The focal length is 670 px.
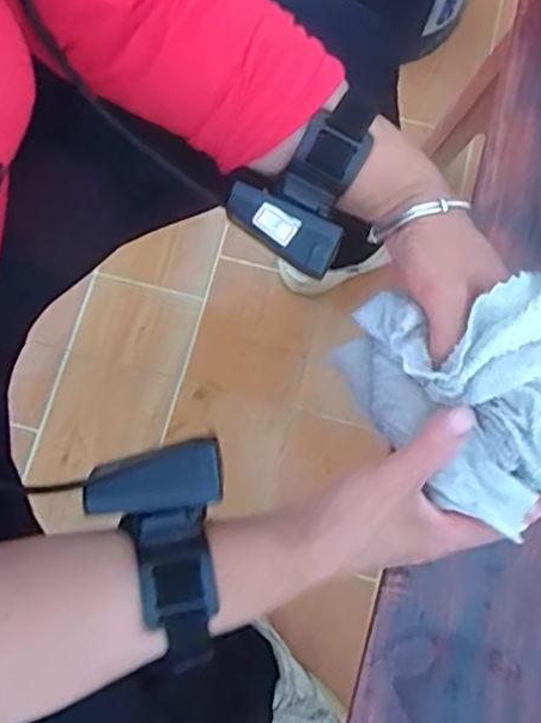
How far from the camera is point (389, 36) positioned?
82.4cm

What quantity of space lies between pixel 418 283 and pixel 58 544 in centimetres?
22.3

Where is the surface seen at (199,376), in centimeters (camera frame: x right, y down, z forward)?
(-8.9, 1.8, 83.9)

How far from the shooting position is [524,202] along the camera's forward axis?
522 millimetres

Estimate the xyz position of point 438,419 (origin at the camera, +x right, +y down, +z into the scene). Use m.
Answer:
(0.087, 0.030, 0.345)

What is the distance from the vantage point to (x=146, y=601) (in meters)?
0.313

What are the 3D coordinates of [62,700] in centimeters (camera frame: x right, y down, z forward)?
(-9.0, 14.7, 30.2)

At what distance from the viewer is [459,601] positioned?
1.526ft

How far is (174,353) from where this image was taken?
2.766 ft

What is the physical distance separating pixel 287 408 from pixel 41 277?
44.3 centimetres

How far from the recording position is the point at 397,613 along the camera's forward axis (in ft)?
1.528

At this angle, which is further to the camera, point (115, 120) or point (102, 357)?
point (102, 357)

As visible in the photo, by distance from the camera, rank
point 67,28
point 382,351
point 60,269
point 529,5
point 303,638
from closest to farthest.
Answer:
point 67,28 → point 382,351 → point 60,269 → point 529,5 → point 303,638

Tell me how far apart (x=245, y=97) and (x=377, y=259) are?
18.54 inches

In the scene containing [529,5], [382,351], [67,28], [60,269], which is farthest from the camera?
[529,5]

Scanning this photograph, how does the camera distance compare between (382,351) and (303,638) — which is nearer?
(382,351)

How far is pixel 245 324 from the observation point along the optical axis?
0.860 meters

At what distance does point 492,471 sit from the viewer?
348mm

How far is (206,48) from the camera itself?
315 millimetres

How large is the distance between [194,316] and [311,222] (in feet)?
1.655

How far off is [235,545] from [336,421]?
0.469 metres

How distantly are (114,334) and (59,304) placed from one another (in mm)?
76

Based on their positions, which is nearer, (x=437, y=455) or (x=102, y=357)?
(x=437, y=455)
